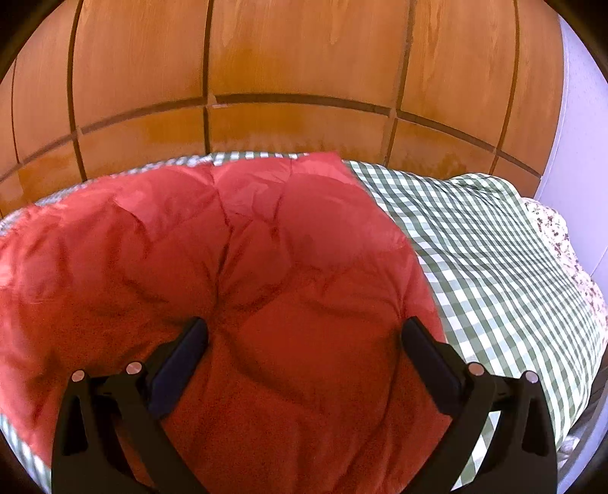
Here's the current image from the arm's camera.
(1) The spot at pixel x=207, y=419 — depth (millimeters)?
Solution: 77 mm
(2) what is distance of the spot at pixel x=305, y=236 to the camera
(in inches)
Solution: 6 in
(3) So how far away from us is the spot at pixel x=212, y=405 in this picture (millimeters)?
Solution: 82 mm
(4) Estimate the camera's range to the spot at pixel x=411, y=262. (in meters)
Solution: 0.14 m
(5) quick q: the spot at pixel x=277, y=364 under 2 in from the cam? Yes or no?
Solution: no
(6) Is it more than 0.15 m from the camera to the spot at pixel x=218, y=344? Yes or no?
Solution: no
